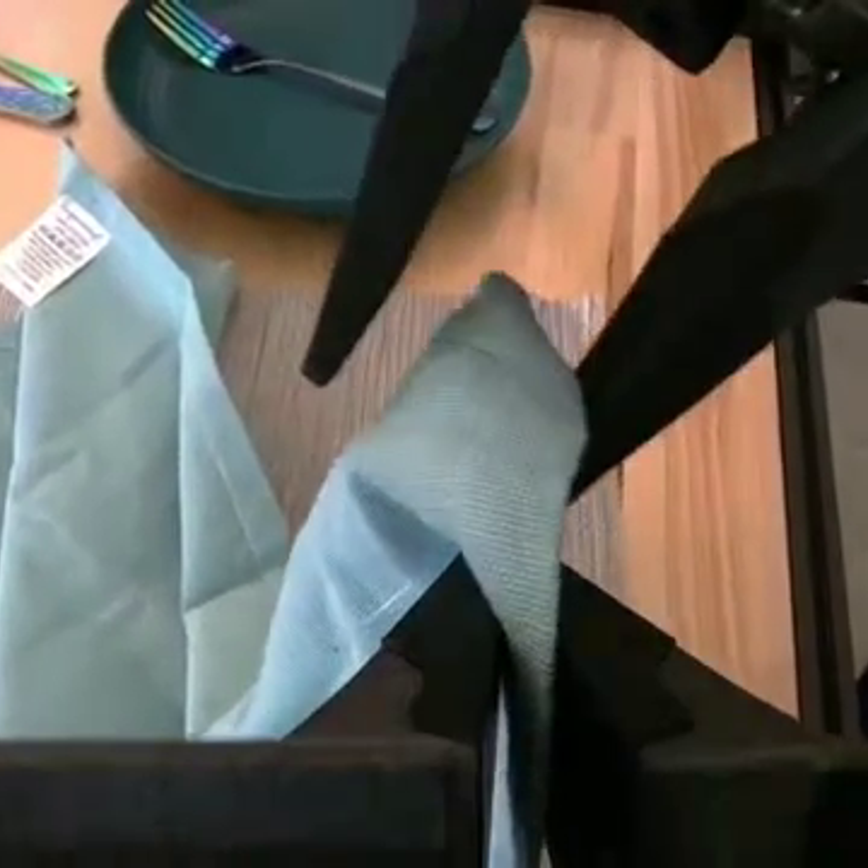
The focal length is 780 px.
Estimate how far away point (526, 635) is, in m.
0.085
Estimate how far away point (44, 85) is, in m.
0.384
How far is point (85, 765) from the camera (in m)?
0.034
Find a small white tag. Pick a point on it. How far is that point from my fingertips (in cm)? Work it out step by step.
Where the fingertips would meet: at (503, 579), depth ≈ 11.0 cm
Small white tag: at (63, 242), depth ≈ 33.6 cm
Ahead = object depth - fingertip depth = 33.6 - 11.0 = 22.6 cm
Right of the fingertips ≈ -16.9 cm
Down from the fingertips ≈ -10.6 cm
Straight-line distance = sqrt(ahead^2 + right^2 + down^2) = sqrt(22.6^2 + (-16.9)^2 + (-10.6)^2) = 30.1 cm
